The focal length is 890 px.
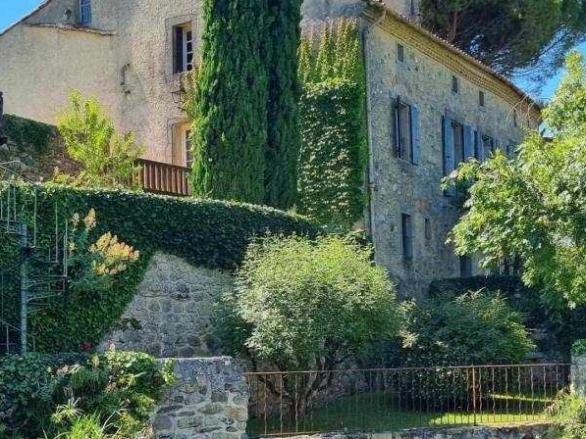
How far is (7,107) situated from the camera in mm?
23028

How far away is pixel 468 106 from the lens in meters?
25.3

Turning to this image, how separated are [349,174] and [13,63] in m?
9.61

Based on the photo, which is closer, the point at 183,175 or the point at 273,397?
the point at 273,397

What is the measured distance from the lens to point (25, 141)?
59.5 feet

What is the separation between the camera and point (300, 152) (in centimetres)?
1990

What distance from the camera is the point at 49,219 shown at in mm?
12857

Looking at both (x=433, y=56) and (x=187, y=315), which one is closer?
(x=187, y=315)

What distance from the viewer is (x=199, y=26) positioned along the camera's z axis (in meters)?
21.2

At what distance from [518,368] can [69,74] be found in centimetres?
1426

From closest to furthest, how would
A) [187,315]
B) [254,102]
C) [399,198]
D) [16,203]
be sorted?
[16,203]
[187,315]
[254,102]
[399,198]

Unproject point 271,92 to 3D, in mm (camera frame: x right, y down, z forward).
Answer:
(-452, -2656, 18859)

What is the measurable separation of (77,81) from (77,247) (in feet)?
36.4

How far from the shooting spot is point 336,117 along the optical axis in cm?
2026

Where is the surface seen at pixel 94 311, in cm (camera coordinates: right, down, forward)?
(-295, 137, 1316)

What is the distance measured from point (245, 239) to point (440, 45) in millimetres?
9860

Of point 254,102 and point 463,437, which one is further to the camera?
point 254,102

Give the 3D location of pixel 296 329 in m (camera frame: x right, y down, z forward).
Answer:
(0.06, 1.63, 12.98)

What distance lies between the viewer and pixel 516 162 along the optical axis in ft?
50.3

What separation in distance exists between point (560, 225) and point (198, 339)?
20.2 ft

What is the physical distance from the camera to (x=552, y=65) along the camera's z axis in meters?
33.2

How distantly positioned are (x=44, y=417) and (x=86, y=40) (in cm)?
1479

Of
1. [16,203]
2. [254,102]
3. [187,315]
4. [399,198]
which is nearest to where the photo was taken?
[16,203]
